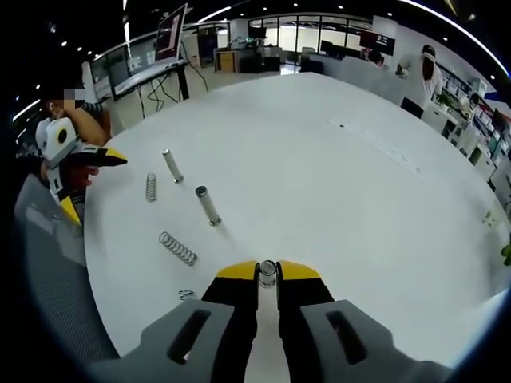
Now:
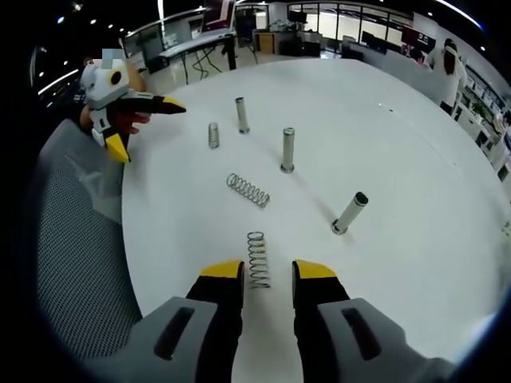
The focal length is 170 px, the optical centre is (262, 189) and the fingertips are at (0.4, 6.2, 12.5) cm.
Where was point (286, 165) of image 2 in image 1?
[211, 219]
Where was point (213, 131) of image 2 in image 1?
[151, 183]
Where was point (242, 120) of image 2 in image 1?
[173, 170]
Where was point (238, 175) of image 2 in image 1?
[169, 234]
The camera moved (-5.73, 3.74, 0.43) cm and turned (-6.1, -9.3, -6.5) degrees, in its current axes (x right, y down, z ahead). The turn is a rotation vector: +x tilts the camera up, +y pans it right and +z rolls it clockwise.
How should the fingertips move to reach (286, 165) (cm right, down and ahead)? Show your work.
In image 1: (211, 219)
Lens distortion: small
With the camera's turn undone = (211, 219) rotated by (6.1, 9.3, 6.5) degrees = (238, 196)
Shift in x = 238 − 286 = -48 px
Pixels from centre = 238 − 262 = -24 px
Depth = (focal length × move right − pixels from centre × move ahead) ÷ shift = (170 × (-5.73) − (-24) × 0.43) ÷ (-48) = (-974.1 − (-10.32)) ÷ (-48) = -963.78 ÷ (-48) = 20.1 cm
Right of the camera = (x − centre x) × depth ÷ focal length = (286 − 262) × 20.1 ÷ 170 = 2.8 cm
Down from the camera = (y − centre y) × depth ÷ focal length = (165 − 189) × 20.1 ÷ 170 = -2.8 cm
Offset = (right, down, depth) − fingertips = (2.8, -2.8, 20.1) − (0.4, 6.2, 12.5) = (2.4, -9.0, 7.6) cm
Between the fingers? no
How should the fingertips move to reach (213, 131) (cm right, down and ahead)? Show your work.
In image 1: (151, 183)
Lens distortion: too large to triangulate
Depth ≈ 25.2 cm
Right of the camera ≈ -7.8 cm
Down from the camera ≈ -9.2 cm
Offset = (right, down, depth) − fingertips = (-7.8, -9.2, 25.2) − (0.4, 6.2, 12.5) = (-8.2, -15.4, 12.7) cm
Between the fingers? no
